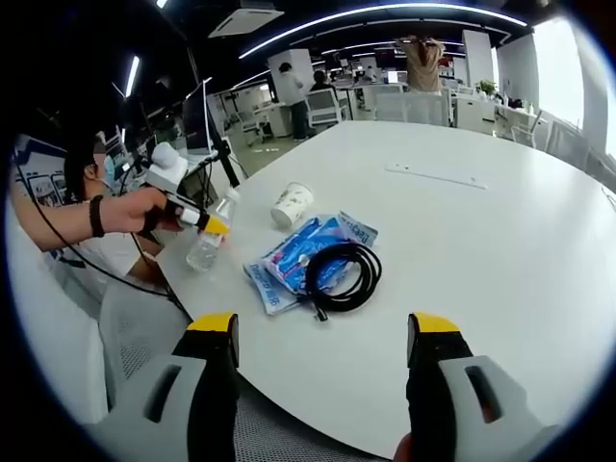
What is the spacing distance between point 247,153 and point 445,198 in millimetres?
4183

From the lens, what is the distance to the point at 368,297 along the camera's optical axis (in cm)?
25.9

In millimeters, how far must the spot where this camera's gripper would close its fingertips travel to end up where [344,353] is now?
136

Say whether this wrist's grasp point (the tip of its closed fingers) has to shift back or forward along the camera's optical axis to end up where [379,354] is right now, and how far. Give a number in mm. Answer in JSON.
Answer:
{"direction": "forward", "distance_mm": 74}

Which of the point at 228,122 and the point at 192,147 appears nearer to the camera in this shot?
the point at 192,147

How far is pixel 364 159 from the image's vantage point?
2.039 ft

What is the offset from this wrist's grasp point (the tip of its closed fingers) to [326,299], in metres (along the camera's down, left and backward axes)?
(0.044, -0.002, -0.130)

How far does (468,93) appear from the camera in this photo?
253.6 centimetres

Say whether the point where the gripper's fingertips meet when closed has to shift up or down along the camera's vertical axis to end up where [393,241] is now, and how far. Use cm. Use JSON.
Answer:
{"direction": "up", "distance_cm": 2.8}

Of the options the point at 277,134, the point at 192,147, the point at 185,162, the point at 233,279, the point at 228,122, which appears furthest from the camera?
the point at 228,122

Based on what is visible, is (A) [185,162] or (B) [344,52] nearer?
(A) [185,162]

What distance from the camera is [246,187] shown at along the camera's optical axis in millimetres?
646

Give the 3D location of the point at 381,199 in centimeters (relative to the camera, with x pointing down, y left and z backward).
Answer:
(-5.7, -14.4, -43.6)

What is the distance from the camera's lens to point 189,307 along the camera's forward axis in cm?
30.8

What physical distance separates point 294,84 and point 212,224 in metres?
3.588

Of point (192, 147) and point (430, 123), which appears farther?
point (430, 123)

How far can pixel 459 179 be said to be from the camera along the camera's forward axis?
1.428ft

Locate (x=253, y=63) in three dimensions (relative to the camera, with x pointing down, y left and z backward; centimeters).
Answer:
(-452.6, 176.7, -411.5)

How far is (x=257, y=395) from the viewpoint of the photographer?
0.183 metres

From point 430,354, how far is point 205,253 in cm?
38.5

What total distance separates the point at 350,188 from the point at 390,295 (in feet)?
1.001

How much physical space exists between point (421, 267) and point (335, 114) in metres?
2.938

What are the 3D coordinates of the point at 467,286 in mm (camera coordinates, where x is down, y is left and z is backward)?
(91, -223, -232)

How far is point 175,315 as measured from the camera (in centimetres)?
28.4

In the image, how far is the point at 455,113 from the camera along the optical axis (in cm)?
213.1

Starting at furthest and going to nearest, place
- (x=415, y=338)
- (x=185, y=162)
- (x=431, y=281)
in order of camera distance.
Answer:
(x=185, y=162) > (x=431, y=281) > (x=415, y=338)

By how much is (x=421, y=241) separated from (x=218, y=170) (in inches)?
77.32
